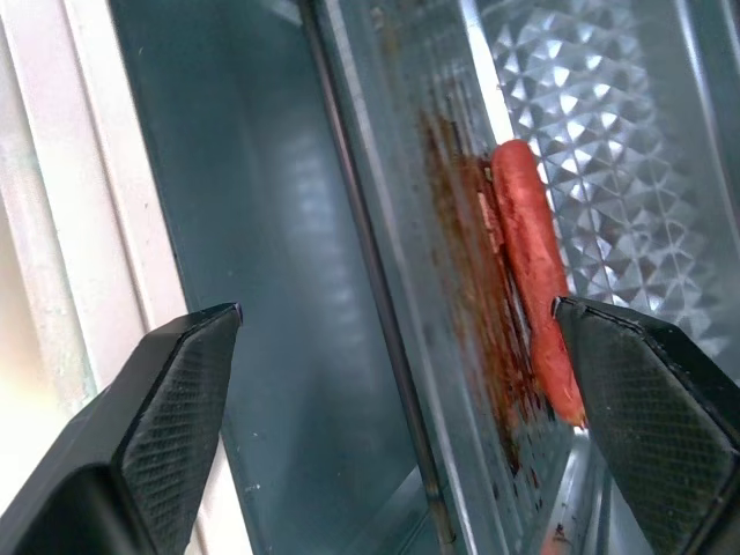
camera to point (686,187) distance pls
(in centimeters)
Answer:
Looks like 20.7cm.
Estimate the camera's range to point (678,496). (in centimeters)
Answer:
Roughly 6.5cm from the viewpoint.
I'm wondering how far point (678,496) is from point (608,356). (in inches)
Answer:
Roughly 1.0in.
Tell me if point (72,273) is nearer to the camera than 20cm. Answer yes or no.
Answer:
Yes
